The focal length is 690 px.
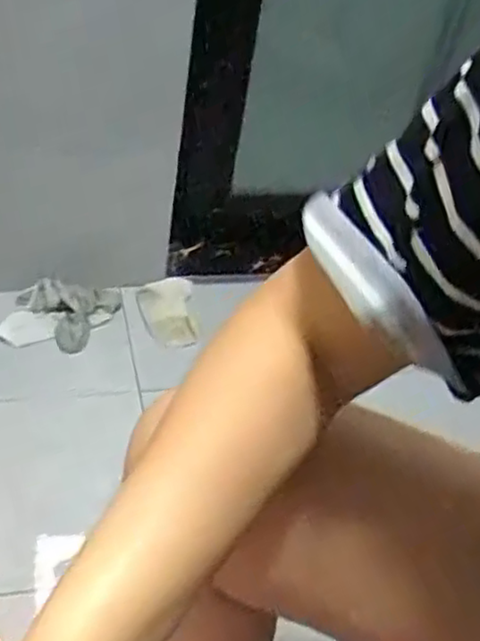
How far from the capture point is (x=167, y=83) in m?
1.311

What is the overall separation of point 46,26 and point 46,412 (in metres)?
0.573

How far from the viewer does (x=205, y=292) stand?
1192 millimetres

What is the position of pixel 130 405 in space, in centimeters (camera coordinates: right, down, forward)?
(-16.2, 12.5, 100.8)

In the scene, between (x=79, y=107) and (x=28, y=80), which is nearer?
(x=28, y=80)

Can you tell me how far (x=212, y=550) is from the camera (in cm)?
30.5

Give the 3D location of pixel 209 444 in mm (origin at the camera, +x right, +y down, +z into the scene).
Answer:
(-14, 56, 316)

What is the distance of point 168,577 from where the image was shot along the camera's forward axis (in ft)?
0.961

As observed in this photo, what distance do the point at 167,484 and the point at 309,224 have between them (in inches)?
5.27

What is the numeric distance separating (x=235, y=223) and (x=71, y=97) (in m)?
0.364

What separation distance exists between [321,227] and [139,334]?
0.815m

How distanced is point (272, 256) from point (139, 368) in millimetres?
382

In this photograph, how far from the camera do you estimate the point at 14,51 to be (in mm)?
1004

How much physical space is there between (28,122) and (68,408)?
19.57 inches

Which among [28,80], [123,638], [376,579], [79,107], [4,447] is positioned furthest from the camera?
[79,107]

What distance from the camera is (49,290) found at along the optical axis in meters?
1.125

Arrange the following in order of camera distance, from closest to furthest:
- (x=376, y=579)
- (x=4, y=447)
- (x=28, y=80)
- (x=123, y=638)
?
(x=123, y=638), (x=376, y=579), (x=4, y=447), (x=28, y=80)

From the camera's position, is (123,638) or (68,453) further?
(68,453)

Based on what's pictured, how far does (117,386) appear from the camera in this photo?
1026 millimetres

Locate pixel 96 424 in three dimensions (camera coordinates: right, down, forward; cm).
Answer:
(-20.8, 15.0, 98.0)

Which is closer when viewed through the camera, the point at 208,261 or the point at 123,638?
the point at 123,638

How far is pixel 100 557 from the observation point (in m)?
0.294

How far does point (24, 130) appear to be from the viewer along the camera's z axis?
113.8cm
